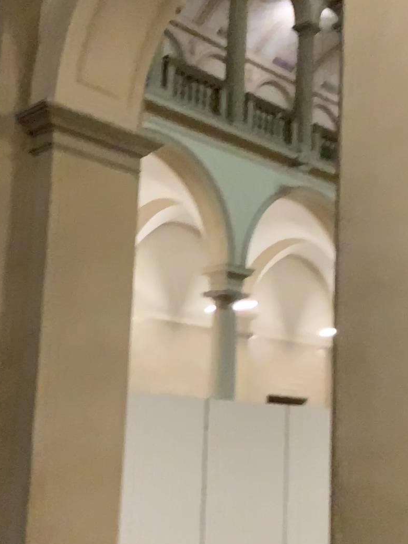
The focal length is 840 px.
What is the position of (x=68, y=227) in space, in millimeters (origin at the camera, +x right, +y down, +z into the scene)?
(-683, -224, 4243)

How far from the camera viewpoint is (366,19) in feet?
8.48

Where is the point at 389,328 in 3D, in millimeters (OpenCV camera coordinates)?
(515, 159, 2331)

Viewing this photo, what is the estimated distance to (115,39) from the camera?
4403 millimetres

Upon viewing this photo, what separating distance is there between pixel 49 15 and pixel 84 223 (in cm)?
106

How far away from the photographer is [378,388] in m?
2.33

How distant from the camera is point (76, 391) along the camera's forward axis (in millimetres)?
4144

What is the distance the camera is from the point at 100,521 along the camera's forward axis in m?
4.11

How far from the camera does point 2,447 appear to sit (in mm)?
3980

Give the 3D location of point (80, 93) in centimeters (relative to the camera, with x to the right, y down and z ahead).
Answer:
(-63, -91, 433)

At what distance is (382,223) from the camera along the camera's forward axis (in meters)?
2.41

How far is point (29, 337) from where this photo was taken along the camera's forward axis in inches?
161

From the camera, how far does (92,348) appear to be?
13.8 ft
